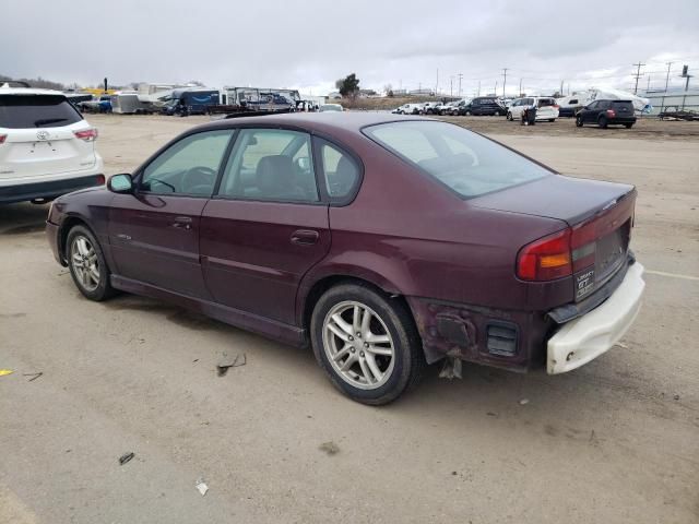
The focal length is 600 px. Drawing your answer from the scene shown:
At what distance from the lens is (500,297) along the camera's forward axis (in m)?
2.79

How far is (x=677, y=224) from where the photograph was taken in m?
7.77

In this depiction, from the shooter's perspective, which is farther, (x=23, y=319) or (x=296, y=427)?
(x=23, y=319)

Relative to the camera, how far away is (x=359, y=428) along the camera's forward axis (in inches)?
127

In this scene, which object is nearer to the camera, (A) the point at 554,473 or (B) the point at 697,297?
(A) the point at 554,473

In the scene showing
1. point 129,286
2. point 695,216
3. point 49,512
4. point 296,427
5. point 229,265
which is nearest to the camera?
point 49,512

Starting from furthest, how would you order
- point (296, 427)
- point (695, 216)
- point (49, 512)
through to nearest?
point (695, 216)
point (296, 427)
point (49, 512)

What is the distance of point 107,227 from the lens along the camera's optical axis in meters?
4.82

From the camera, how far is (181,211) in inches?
163

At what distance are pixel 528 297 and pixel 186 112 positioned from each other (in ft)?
174

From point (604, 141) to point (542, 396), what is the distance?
20.4 meters

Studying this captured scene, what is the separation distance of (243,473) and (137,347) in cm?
178

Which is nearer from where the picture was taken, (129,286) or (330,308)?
(330,308)

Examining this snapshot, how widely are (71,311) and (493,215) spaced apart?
12.3 feet

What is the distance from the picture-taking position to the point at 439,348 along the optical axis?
3.04 metres

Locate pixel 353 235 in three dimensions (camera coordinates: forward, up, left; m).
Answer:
(3.21, 0.14, -0.02)

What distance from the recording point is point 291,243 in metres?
3.49

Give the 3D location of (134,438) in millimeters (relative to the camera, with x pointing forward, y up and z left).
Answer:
(3162, -932, 1134)

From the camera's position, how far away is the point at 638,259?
6199 mm

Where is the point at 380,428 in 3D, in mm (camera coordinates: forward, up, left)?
(3205, -892, -167)

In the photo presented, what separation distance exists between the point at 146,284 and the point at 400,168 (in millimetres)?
2440

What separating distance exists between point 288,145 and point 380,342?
1356 millimetres

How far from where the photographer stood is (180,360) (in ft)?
13.3
